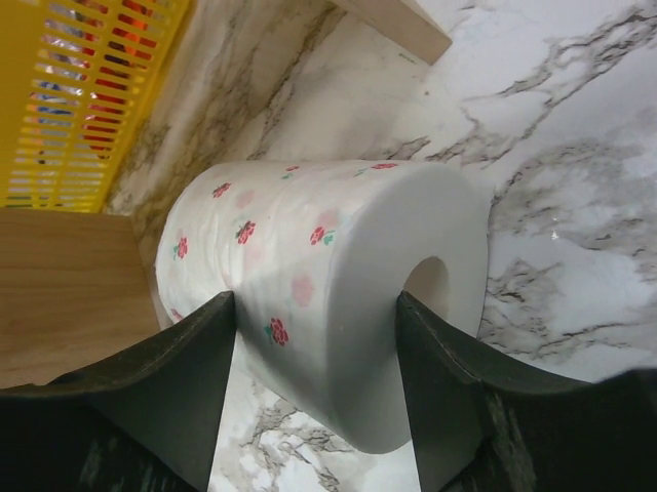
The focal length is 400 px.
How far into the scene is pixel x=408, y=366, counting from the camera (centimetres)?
I'd estimate 12.4 cm.
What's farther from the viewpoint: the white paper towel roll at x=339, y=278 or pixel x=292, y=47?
Pixel x=292, y=47 sits farther back.
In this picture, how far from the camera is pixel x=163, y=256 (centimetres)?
It's roughly 18.9 cm from the lens.
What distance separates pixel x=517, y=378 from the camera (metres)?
Looks like 0.070 m.
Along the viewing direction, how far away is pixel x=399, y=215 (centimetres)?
Somewhere near 12.4 cm.
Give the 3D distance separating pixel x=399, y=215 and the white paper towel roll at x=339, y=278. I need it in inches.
I get 1.1 in.
